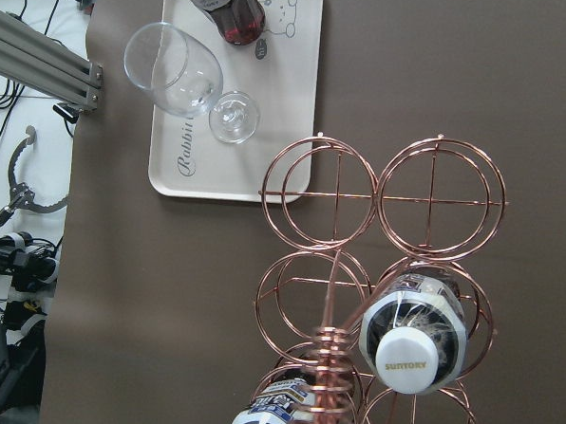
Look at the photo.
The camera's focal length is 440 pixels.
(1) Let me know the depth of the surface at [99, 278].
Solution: 61.6cm
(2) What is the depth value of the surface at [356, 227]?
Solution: 53.3cm
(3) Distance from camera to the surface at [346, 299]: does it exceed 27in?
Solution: no
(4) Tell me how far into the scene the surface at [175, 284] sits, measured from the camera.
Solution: 58.7cm
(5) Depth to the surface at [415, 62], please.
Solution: 52.8cm
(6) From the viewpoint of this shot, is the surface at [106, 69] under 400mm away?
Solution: no
